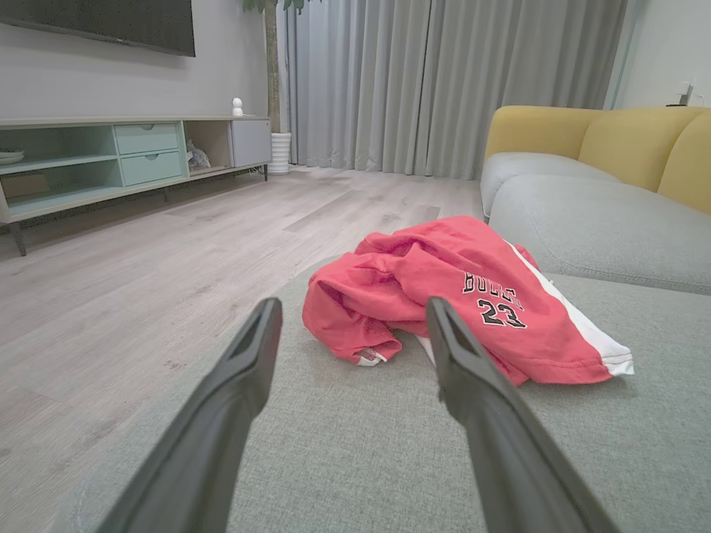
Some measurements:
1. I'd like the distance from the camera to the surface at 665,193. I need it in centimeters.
137.9 centimeters
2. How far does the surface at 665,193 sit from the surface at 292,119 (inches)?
137.0 inches
